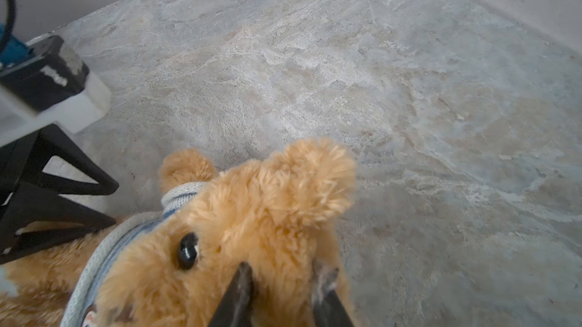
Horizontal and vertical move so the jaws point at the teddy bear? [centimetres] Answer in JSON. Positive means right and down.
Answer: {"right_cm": -0.8, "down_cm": -1.6}
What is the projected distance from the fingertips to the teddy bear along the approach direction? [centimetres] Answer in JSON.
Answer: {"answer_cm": 1.3}
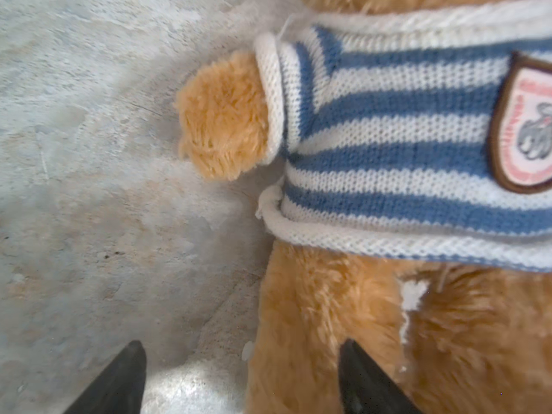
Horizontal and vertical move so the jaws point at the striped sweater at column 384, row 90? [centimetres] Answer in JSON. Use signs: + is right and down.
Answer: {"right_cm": 4.8, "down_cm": -7.3}
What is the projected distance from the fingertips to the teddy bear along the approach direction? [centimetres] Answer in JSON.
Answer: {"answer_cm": 2.7}
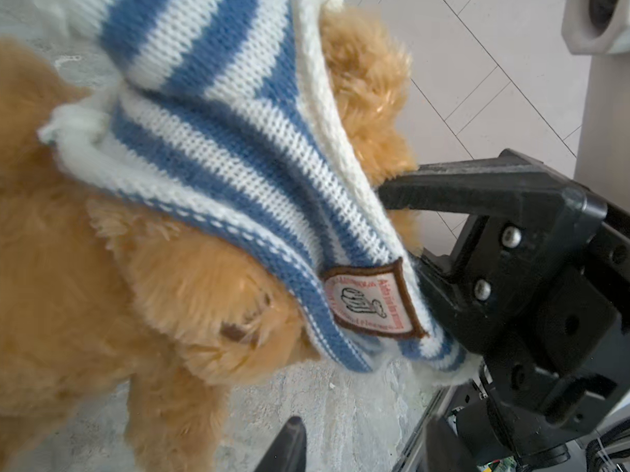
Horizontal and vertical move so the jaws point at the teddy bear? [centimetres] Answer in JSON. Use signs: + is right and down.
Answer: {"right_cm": -9.4, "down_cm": -2.6}
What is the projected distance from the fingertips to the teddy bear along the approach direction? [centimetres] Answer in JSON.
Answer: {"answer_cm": 2.8}
